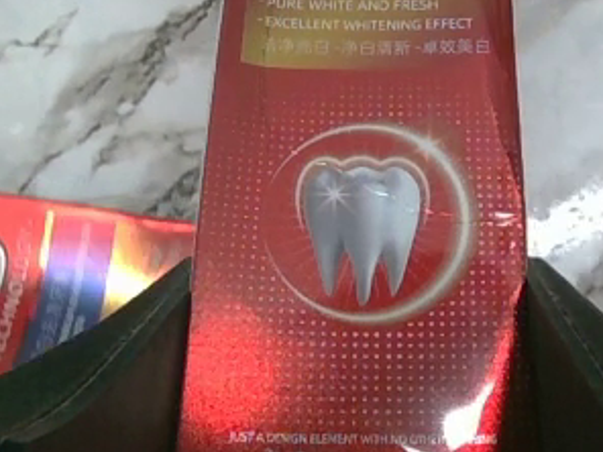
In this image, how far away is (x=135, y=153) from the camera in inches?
11.48

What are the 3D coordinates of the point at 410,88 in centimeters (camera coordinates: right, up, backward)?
(1.9, 2.4, -13.9)

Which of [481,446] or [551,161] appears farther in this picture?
[551,161]

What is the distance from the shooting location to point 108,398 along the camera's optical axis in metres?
0.09

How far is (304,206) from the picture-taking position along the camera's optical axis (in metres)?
0.13

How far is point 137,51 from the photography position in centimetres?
29.8

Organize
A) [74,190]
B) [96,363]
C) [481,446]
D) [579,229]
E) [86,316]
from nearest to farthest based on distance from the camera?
[96,363], [481,446], [86,316], [579,229], [74,190]

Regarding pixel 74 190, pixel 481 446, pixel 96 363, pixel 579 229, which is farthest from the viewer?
pixel 74 190

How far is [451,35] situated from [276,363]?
0.216 ft

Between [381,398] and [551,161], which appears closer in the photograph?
[381,398]

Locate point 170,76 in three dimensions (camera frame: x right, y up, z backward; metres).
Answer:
(-0.047, 0.055, -0.295)

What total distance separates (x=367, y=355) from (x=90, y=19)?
221 mm

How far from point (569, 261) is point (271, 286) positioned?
6.69 inches

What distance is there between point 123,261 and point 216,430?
131 mm

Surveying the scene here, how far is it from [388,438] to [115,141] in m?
0.20

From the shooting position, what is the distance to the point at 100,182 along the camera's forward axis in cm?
29.1

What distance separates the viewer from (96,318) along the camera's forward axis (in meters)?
0.24

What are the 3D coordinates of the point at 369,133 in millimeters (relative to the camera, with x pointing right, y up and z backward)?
(12, 16, -137)

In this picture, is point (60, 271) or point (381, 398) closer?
point (381, 398)

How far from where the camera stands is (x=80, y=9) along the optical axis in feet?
1.00

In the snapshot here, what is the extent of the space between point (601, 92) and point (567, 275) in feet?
0.22

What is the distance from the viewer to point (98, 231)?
0.811ft

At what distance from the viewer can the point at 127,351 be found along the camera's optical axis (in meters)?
0.10
